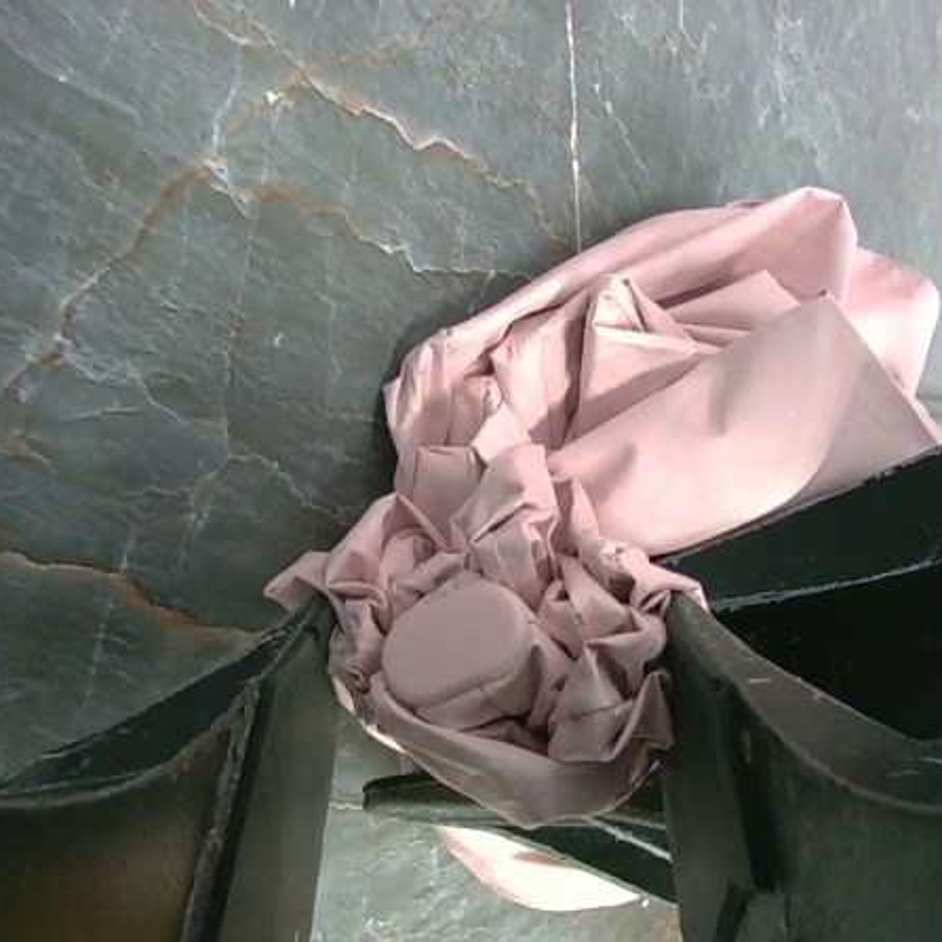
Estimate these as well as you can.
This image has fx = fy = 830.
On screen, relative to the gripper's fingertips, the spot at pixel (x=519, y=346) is higher.
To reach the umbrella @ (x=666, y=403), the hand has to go right.
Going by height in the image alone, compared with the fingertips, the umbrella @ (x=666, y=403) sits higher.
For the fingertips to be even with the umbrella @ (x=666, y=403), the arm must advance 1.3 inches.
